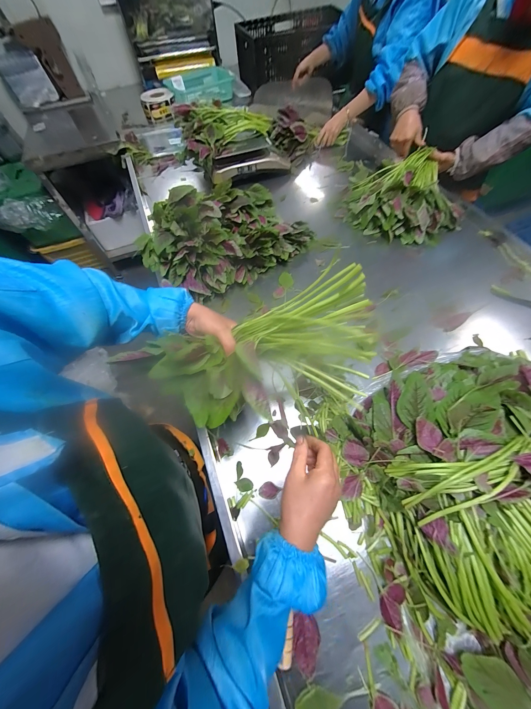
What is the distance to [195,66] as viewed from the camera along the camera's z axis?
1412 millimetres

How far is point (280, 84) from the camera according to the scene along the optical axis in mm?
1192

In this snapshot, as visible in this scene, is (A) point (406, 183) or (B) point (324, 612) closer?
(B) point (324, 612)

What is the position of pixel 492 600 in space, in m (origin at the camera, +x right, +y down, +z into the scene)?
(0.339, 0.366, 0.354)

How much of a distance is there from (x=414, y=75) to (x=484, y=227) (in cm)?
52.8

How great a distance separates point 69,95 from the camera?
1363 mm

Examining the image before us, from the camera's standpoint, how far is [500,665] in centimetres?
34.6

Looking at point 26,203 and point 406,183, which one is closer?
point 406,183

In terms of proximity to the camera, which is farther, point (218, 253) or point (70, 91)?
point (70, 91)

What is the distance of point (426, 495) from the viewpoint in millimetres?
391

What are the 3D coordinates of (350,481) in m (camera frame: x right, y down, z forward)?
(0.169, 0.253, 0.474)

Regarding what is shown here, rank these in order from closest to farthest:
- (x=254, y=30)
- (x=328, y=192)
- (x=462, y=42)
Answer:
(x=462, y=42)
(x=328, y=192)
(x=254, y=30)

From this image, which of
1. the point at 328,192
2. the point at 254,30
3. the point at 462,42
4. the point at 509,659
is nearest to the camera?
the point at 509,659

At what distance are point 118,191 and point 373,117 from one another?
1.435 meters

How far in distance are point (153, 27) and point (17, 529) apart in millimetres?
2667

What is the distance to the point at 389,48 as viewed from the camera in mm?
828

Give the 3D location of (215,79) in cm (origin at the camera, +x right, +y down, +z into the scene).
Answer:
(-26.7, -145.8, 126.0)

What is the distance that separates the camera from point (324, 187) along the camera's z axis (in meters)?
1.003

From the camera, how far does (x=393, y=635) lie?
38.5 centimetres

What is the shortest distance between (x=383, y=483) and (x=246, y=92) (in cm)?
194.9

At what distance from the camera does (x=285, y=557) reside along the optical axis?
26.2 centimetres

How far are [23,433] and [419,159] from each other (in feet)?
3.783

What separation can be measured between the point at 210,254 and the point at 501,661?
95.8 centimetres
